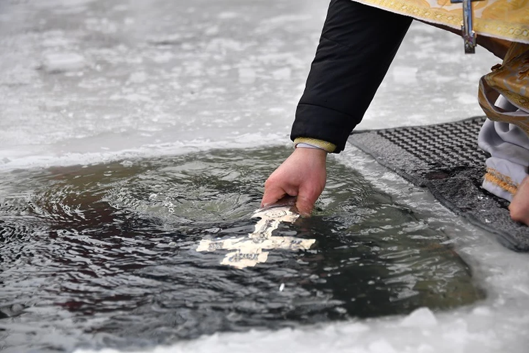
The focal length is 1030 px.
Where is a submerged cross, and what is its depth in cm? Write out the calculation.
Position in the image: (258, 239)
Edge pixels: (196, 250), (298, 216)
Size in pixels = √((298 − 196)² + (250 − 216)²) = 108 px
Actual size ≈ 16.0 cm
Distance from the camera = focal length × actual size ÷ size in pixels = 1030 × 16.0 ÷ 108 = 152.6 cm
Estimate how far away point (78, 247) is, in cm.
158.2
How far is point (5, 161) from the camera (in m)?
2.05
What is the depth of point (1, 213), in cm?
174.5
